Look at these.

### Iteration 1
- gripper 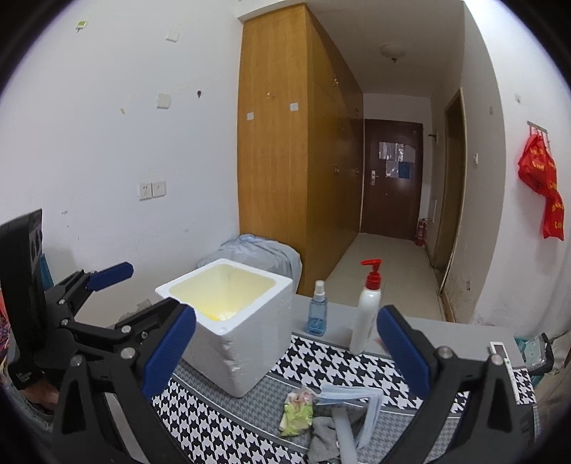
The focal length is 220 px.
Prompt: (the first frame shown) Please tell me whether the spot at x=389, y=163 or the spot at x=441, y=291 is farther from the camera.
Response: the spot at x=389, y=163


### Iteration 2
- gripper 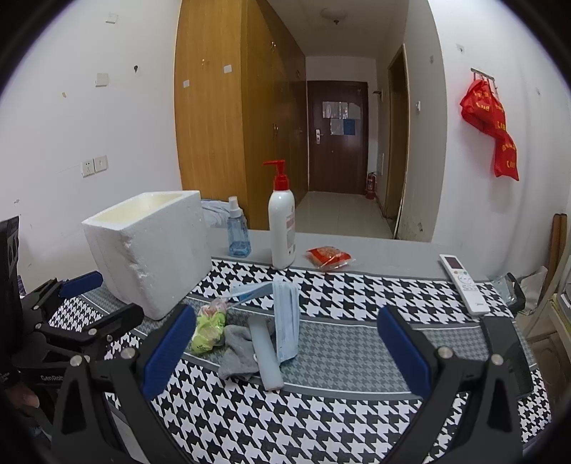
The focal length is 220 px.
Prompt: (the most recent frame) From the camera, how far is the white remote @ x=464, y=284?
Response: 1 foot


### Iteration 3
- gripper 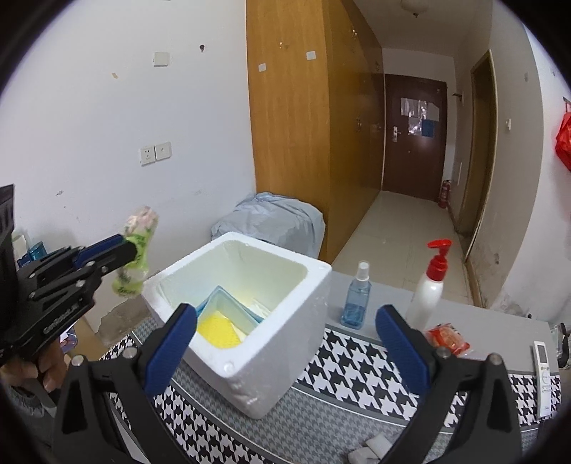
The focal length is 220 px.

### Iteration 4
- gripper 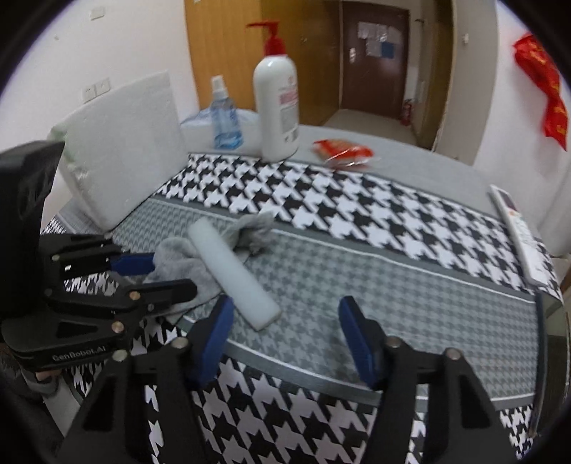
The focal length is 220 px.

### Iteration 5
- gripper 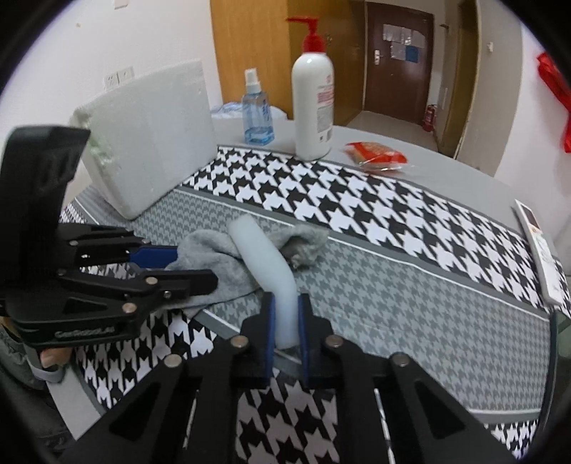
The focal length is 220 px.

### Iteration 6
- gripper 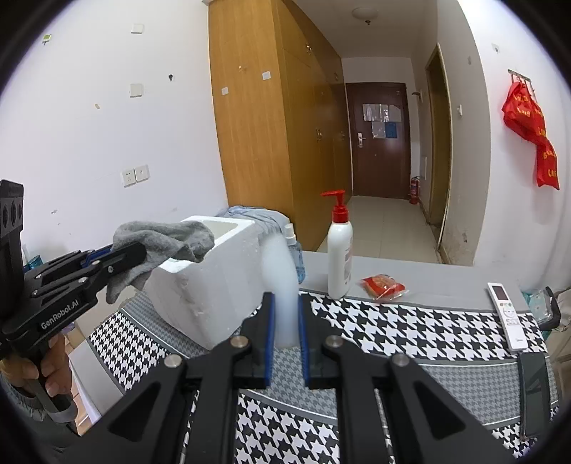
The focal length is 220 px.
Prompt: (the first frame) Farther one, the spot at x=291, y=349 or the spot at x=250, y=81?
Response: the spot at x=250, y=81

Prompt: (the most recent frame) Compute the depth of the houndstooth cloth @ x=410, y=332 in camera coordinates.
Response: 1 foot

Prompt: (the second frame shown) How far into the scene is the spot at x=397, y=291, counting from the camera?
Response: 1 foot

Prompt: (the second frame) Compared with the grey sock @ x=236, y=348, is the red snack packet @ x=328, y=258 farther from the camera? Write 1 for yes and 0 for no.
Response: 1

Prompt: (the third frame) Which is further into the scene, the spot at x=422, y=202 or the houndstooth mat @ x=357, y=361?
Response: the spot at x=422, y=202

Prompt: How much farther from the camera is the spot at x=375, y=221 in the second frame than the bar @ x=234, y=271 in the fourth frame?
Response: 8 feet

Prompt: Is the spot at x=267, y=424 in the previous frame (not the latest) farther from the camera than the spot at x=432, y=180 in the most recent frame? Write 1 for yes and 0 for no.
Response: 0

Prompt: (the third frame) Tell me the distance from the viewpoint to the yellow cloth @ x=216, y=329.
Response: 1 foot

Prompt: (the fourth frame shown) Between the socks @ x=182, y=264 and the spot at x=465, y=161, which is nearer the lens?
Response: the socks @ x=182, y=264

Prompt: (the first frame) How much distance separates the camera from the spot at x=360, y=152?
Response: 10 feet

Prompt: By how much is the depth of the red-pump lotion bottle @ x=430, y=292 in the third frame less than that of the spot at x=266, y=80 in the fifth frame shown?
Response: 3 feet

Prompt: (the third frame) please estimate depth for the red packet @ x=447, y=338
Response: 1 foot

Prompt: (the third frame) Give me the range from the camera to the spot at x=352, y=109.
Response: 5 feet

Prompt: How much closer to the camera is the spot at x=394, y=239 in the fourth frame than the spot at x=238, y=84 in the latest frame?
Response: 3 feet

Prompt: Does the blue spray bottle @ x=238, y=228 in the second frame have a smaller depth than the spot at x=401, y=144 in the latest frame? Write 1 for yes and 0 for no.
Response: 1

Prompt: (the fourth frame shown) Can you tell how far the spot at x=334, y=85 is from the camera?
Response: 8 feet

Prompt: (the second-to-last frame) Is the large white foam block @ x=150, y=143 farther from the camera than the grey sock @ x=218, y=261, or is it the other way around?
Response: the large white foam block

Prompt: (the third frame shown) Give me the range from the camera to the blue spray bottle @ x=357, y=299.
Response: 1 foot

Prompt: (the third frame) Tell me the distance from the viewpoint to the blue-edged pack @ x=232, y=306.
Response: 1 foot

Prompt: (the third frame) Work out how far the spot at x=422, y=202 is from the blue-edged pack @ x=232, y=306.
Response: 12 feet

